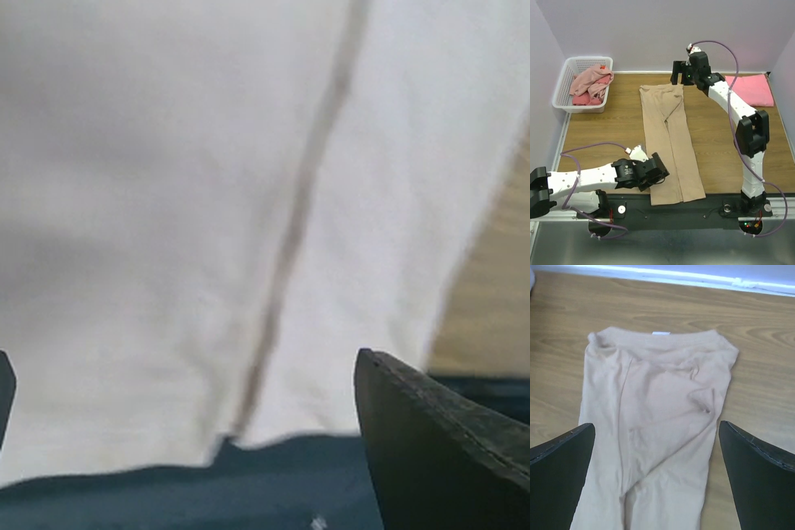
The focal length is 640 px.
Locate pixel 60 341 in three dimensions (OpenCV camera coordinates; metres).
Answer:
(-0.069, 0.026, 0.208)

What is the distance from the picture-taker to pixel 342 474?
344mm

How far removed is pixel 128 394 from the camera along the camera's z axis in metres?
0.234

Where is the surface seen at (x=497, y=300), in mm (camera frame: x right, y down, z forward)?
(123, 19, 349)

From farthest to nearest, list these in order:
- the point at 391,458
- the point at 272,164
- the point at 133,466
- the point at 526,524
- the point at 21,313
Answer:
1. the point at 133,466
2. the point at 272,164
3. the point at 21,313
4. the point at 391,458
5. the point at 526,524

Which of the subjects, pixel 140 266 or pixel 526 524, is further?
pixel 140 266

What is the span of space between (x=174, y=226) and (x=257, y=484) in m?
0.153

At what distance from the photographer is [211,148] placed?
0.208 metres

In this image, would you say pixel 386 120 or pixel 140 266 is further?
pixel 386 120

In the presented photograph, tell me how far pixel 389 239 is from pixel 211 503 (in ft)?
0.480

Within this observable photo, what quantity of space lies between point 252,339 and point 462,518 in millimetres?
169

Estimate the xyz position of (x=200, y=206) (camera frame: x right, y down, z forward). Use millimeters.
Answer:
(-22, -20, 216)

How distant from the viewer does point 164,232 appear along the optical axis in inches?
8.36

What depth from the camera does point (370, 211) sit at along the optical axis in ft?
0.861

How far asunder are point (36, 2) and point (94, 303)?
9.4 cm

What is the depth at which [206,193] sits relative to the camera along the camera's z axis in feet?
0.704

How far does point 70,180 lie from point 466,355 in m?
0.251

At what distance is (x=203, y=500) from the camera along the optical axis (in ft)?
0.945

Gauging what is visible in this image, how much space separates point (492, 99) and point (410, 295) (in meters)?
0.092

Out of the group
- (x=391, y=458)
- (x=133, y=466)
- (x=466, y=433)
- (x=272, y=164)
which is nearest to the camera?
(x=466, y=433)

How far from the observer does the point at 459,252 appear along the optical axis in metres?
0.310

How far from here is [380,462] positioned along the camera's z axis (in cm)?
13.5
